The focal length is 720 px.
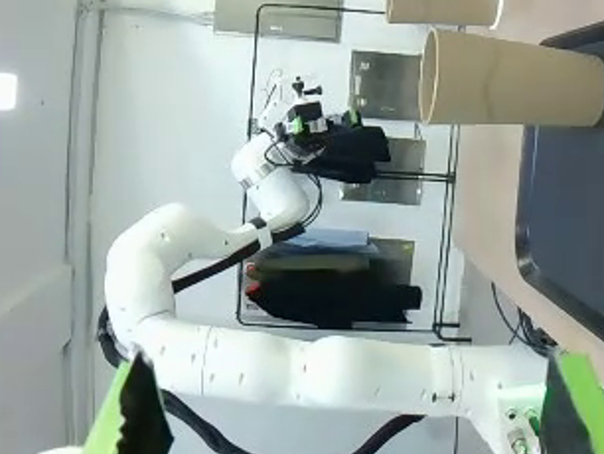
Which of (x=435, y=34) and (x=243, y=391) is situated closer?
(x=435, y=34)

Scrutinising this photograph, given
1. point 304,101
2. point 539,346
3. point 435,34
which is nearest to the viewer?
point 435,34

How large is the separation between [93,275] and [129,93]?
3.825ft

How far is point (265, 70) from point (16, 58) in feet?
5.225

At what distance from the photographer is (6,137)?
321.8 cm

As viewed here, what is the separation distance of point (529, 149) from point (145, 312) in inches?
23.95

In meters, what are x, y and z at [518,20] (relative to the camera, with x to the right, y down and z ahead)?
(0.275, -0.261, 0.858)

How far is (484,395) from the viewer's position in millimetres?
1015

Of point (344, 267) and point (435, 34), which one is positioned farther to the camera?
point (344, 267)

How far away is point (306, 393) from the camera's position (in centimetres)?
100.2

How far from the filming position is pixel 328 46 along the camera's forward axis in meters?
4.273

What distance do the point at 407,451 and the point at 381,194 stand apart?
1668 mm

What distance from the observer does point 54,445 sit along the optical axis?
3.905 m

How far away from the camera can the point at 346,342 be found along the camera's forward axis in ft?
3.328

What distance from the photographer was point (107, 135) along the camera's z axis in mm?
4380

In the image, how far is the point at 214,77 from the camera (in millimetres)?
4326

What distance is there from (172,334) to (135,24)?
368.4cm

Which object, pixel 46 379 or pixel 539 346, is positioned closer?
pixel 539 346

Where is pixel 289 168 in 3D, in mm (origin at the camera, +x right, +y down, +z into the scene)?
(-24, -106, 1313)

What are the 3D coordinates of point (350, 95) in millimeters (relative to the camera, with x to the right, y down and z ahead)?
(291, -795, 4293)

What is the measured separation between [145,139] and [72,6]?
0.947 m

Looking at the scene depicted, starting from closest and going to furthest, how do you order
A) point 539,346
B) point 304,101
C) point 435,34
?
point 435,34
point 539,346
point 304,101

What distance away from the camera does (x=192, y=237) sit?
1200 millimetres
